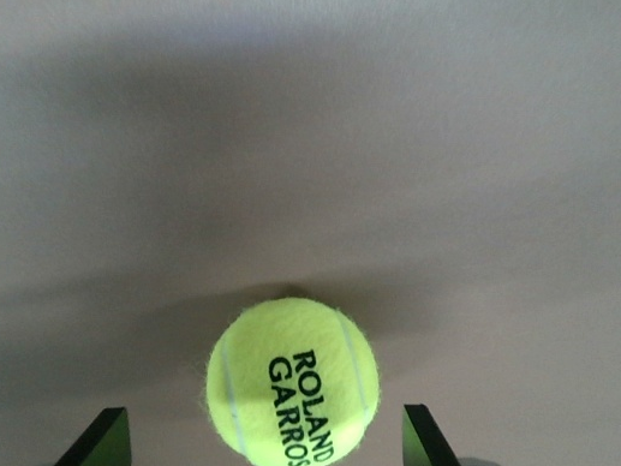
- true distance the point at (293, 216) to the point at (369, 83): 2.3 in
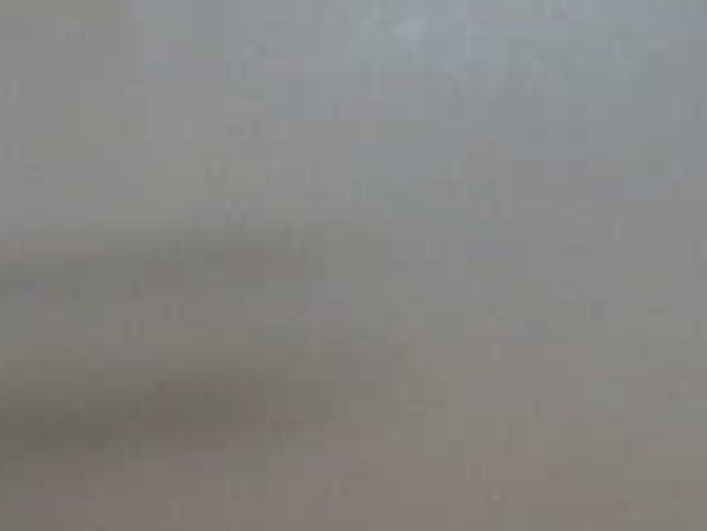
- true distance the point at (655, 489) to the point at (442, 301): 7.9 in
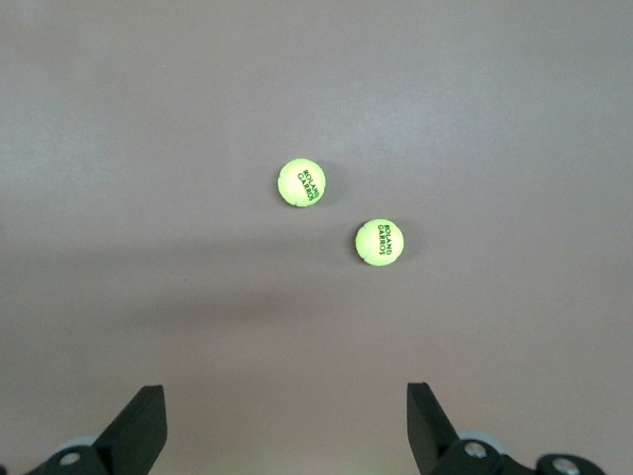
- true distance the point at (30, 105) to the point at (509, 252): 30.3 in
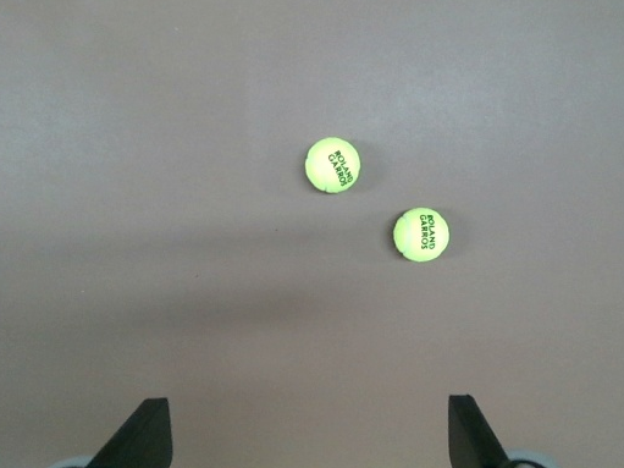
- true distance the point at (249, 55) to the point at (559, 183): 17.3 in
